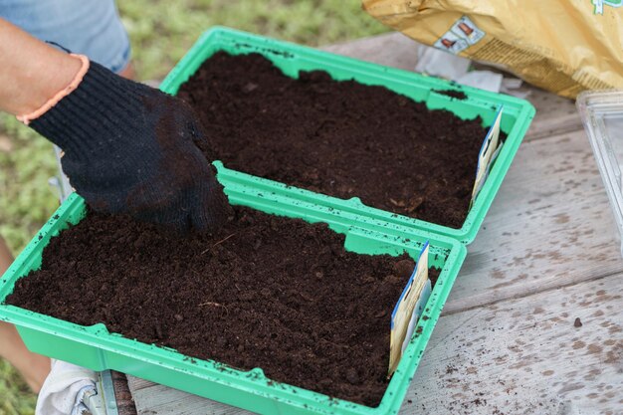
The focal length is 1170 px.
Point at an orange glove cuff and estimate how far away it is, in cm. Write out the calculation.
Pixel: (60, 93)
Opposite edges: (26, 124), (88, 64)
Span in pixels = √((88 − 26)² + (124 − 64)²) = 86 px
Real span ≈ 6.6 cm
Depth = focal length × real span ÷ span in pixels = 1170 × 6.6 ÷ 86 = 89.8 cm
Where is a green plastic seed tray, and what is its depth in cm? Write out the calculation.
Pixel: (378, 78)
Opposite edges: (178, 63), (507, 167)
Span in pixels = √((507 − 178)² + (167 − 63)²) = 345 px
Real span ≈ 33.8 cm
Depth = focal length × real span ÷ span in pixels = 1170 × 33.8 ÷ 345 = 114.6 cm
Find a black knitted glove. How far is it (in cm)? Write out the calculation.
Pixel: (135, 153)
Opposite edges: (64, 98), (223, 221)
Span in pixels = √((223 − 64)² + (221 − 98)²) = 201 px
Real span ≈ 15.7 cm
Depth = focal length × real span ÷ span in pixels = 1170 × 15.7 ÷ 201 = 91.4 cm
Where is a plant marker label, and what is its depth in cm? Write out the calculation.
Pixel: (408, 310)
Opposite edges: (388, 375), (427, 242)
Span in pixels = √((427 − 388)² + (375 − 242)²) = 139 px
Real span ≈ 10.6 cm
Depth = focal length × real span ÷ span in pixels = 1170 × 10.6 ÷ 139 = 89.2 cm
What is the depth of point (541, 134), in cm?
113.9
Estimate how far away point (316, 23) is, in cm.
172.1
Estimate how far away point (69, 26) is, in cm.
115.5
